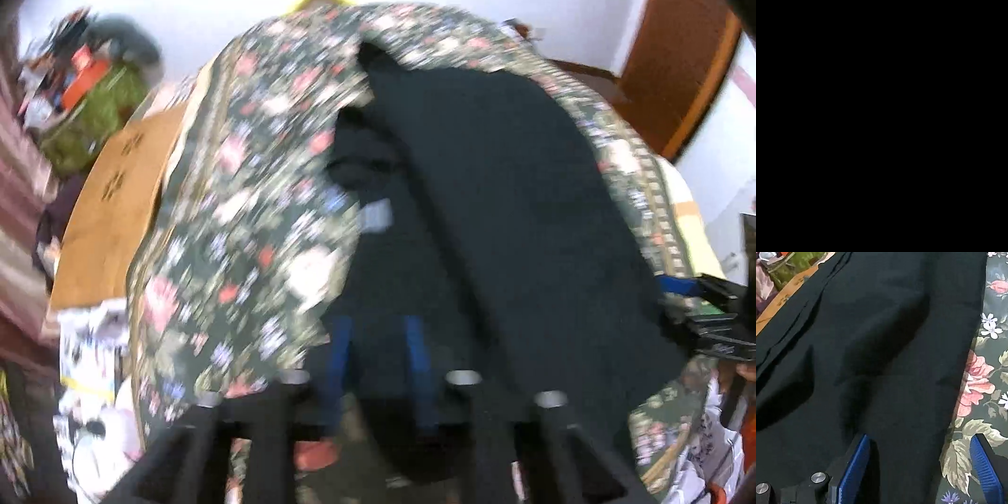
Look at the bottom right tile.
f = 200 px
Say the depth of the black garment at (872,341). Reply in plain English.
The camera is 15.6 cm from the black garment at (872,341).
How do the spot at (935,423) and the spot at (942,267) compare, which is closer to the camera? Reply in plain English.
Looks like the spot at (935,423).
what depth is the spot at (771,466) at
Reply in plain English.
About 14.1 cm from the camera.
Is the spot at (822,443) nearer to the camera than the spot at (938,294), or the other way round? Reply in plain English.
The spot at (822,443).
